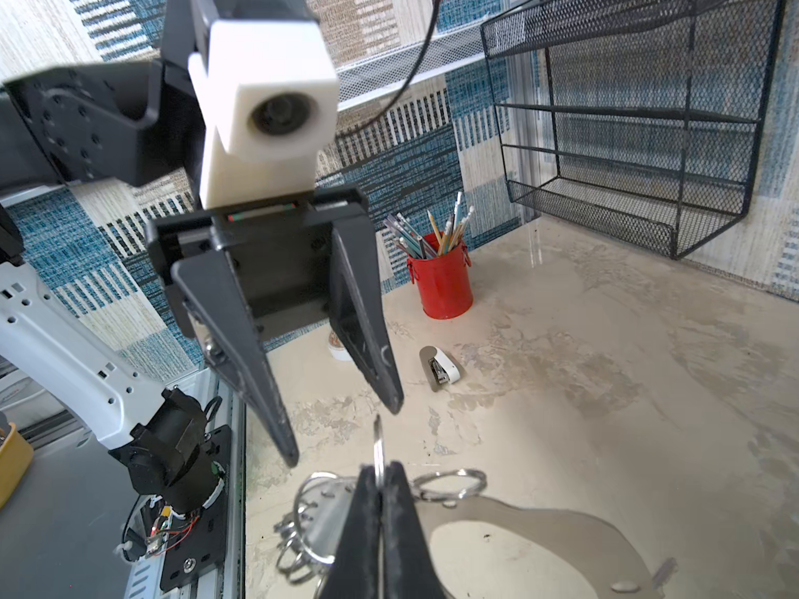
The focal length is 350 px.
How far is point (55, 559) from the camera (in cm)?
46.4
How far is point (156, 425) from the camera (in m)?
0.396
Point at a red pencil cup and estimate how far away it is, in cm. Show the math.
Location: (439, 277)
Edge pixels: (419, 291), (467, 276)
Size in pixels = sqrt((467 - 419)**2 + (291 - 276)**2) = 50 px
Physical size ~ 8.3 cm
Distance from the camera = focal length * physical size / size in pixels = 350 * 8.3 / 50 = 58.1 cm
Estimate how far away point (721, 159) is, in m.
0.462
